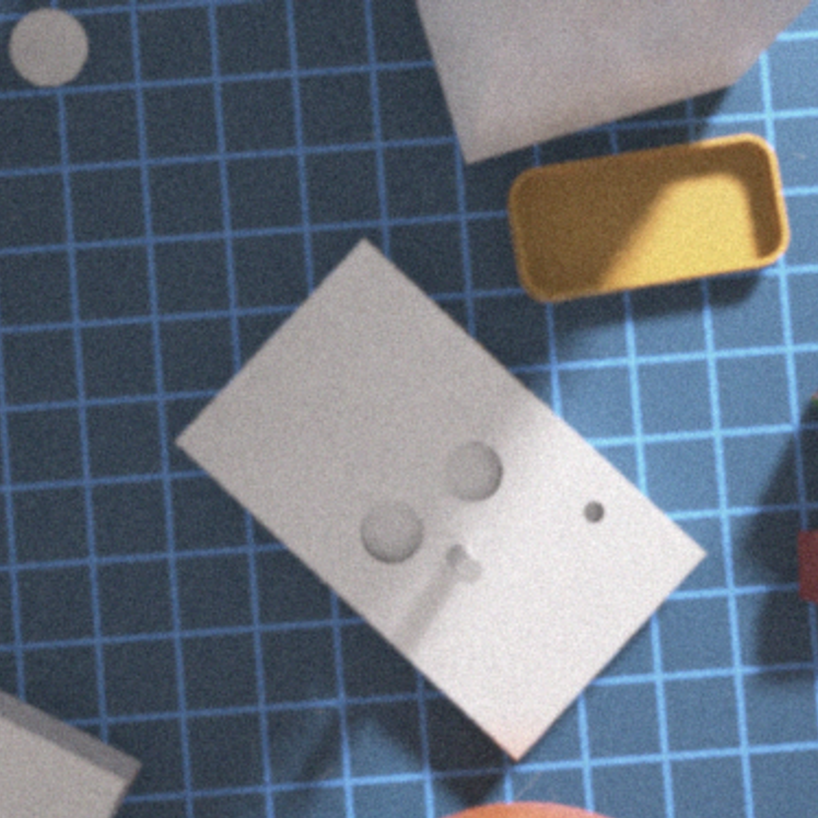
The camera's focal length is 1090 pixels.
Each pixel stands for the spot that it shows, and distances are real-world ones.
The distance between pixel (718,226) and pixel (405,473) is 13 centimeters.
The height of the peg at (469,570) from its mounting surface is 4 centimeters.
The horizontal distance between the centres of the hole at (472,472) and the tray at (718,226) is 10 centimeters.
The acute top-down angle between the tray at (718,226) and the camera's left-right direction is 9 degrees.
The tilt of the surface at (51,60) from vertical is 90 degrees.
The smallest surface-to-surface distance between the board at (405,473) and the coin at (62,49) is 10 centimeters.
